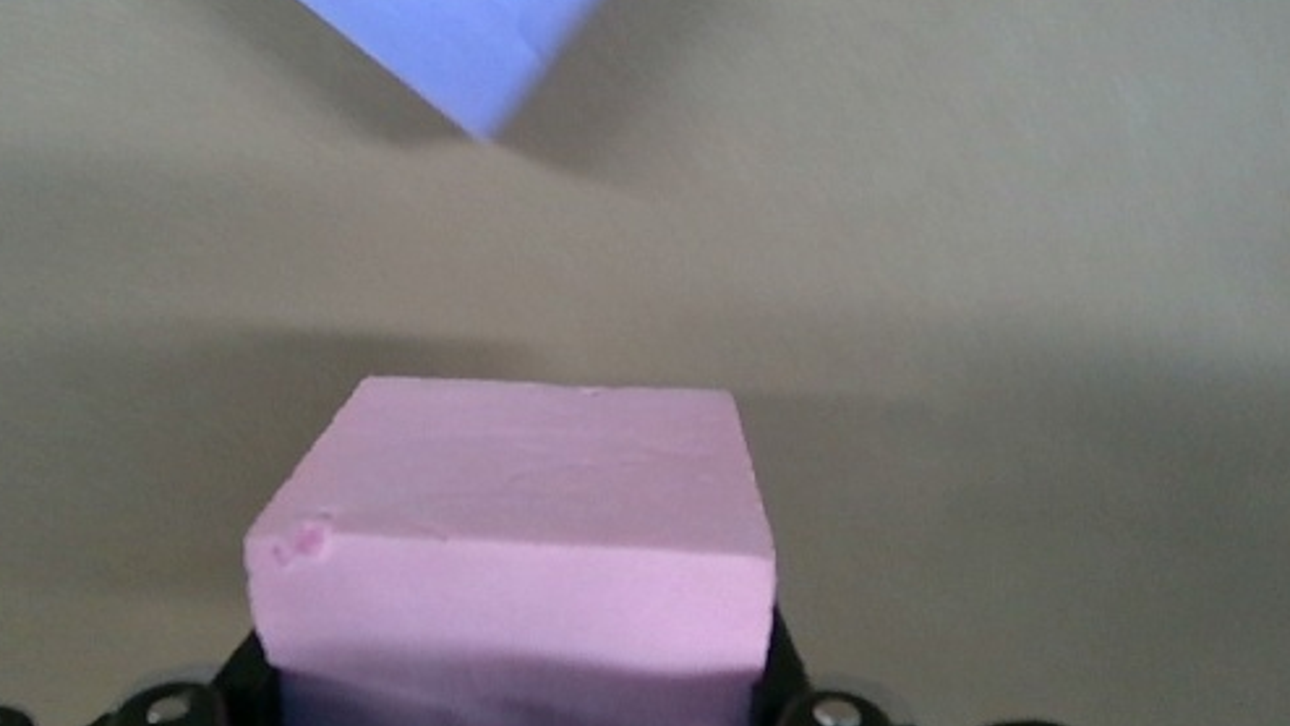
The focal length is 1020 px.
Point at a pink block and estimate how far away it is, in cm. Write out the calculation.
Pixel: (515, 578)
Endpoints: (259, 629), (769, 629)
Size in the image = 769 - 259 = 510 px
Physical size ≈ 6.0 cm
Distance from the camera = focal length * physical size / size in the image = 1020 * 6.0 / 510 = 12.0 cm
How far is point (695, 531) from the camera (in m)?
0.119
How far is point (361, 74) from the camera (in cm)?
24.6
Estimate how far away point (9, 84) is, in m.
0.240
